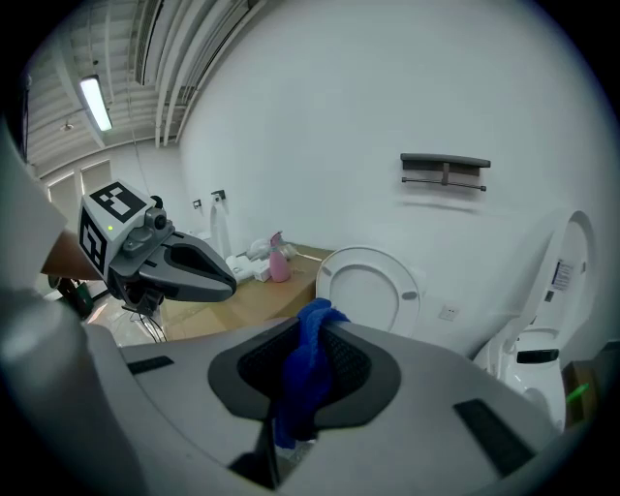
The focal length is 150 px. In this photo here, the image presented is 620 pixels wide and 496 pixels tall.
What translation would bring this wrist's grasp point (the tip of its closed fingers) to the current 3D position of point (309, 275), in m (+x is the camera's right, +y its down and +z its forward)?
(0.008, 0.074, 0.531)

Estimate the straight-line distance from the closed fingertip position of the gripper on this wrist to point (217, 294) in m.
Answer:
0.10

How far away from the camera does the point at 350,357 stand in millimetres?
65

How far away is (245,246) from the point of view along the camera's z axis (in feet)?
4.82

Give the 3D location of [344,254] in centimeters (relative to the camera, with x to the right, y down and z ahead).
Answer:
(11.2, 2.4, 46.0)

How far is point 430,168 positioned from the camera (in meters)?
0.40

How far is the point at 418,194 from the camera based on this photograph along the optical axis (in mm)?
462

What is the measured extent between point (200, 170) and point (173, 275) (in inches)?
95.61

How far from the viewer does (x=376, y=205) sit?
58.3 centimetres

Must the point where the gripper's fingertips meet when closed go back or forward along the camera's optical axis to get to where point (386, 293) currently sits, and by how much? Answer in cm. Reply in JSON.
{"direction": "forward", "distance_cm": 29.5}

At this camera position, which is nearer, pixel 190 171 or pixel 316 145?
pixel 316 145

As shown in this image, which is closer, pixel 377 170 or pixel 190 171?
pixel 377 170

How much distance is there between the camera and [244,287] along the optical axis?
1.990ft

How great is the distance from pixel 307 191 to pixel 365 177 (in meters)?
0.32

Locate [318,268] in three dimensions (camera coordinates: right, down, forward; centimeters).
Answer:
(4.2, 10.3, 68.0)

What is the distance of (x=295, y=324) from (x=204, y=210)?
2.65 metres

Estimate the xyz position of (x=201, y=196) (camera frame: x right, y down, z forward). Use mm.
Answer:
(-1730, -812, 1966)

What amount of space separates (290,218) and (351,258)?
58.5 cm

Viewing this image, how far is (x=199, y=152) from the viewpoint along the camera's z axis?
1569 millimetres

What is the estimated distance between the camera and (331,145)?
1.941 ft

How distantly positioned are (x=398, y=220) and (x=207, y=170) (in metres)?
2.11

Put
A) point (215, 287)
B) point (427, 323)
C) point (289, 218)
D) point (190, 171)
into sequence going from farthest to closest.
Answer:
point (190, 171), point (289, 218), point (427, 323), point (215, 287)

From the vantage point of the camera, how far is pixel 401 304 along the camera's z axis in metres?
0.37

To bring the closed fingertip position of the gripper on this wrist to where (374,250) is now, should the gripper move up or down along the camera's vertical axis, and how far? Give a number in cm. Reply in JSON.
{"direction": "up", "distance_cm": 4.3}

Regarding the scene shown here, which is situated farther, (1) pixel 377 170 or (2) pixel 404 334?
(1) pixel 377 170

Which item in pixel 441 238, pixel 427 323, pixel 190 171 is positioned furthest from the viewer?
pixel 190 171

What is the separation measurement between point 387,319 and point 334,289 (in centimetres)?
21.1
